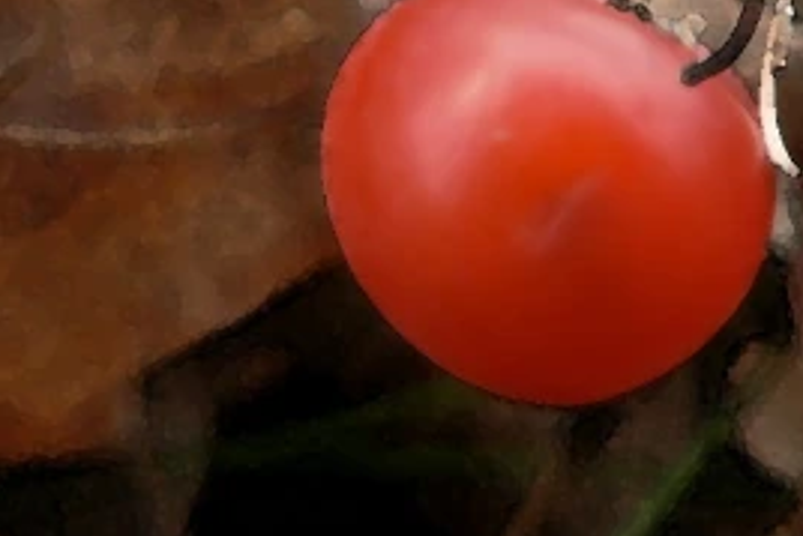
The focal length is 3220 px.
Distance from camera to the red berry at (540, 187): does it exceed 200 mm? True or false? False.
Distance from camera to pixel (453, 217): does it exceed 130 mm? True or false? False.
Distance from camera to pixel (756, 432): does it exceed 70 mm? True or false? True.
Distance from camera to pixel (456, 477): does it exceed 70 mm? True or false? True.
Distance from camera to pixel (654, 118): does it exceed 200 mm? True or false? False.
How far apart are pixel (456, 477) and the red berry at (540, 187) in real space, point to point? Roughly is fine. About 2 cm.
